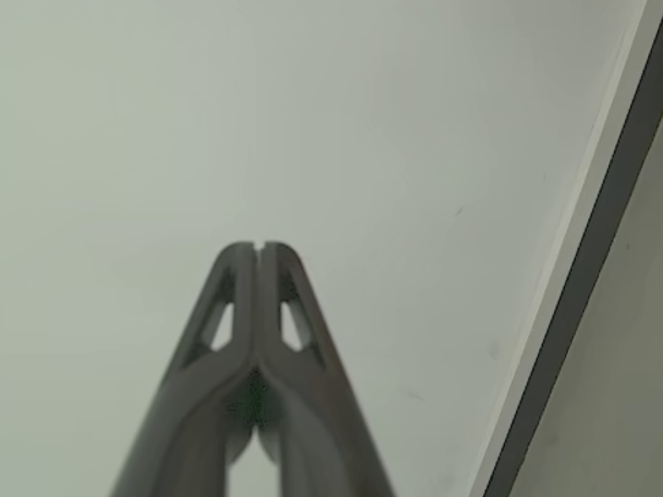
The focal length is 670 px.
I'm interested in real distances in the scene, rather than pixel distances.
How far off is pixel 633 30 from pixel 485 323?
378mm

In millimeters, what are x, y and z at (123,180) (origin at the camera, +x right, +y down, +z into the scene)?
(-225, -73, 685)

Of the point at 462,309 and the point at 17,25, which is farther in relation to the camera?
the point at 462,309

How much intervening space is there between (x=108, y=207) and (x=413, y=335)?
40.9 cm

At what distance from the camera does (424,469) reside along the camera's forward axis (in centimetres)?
99.2

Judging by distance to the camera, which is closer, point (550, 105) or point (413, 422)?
point (550, 105)

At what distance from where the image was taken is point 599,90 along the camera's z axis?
28.42 inches

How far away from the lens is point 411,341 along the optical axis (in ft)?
2.828

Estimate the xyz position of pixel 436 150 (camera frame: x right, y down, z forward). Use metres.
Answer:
(0.110, -0.108, 0.728)

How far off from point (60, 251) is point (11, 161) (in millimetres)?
116

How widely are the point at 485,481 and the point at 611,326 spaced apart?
0.322m

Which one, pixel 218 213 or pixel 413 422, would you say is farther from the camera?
pixel 413 422

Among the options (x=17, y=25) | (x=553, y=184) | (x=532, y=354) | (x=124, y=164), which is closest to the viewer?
(x=17, y=25)

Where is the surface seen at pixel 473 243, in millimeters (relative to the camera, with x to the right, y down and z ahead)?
(162, -8, 798)

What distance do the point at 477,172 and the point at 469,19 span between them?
16.9cm

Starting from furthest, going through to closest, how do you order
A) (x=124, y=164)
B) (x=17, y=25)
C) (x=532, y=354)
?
(x=532, y=354) > (x=124, y=164) > (x=17, y=25)

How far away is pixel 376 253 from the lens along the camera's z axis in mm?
783

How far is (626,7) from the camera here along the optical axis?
0.680m

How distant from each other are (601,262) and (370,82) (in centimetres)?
38.1

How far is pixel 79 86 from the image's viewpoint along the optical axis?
627 mm

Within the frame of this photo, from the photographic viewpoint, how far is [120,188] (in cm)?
69.0

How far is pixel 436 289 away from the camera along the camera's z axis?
2.704ft

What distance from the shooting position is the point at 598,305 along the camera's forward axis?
853mm
